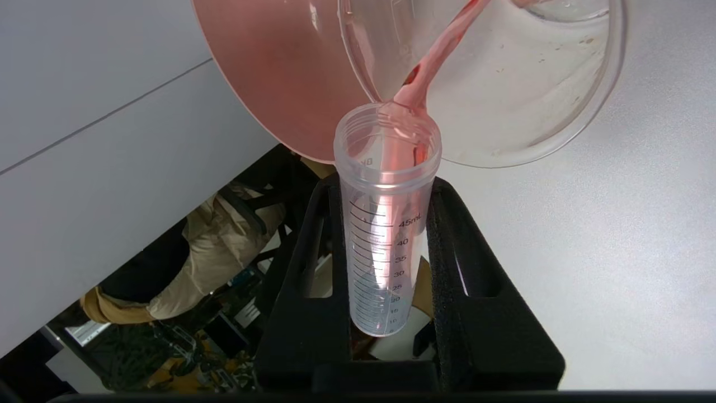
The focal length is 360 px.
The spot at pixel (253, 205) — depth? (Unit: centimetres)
approx. 106.0 cm
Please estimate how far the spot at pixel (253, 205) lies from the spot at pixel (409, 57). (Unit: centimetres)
approx. 88.9 cm
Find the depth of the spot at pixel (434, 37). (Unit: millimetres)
approx. 226 mm
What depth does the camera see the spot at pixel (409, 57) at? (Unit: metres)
approx. 0.244 m
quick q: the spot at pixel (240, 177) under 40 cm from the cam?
no
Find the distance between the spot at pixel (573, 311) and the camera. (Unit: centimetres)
approx. 29.4 cm
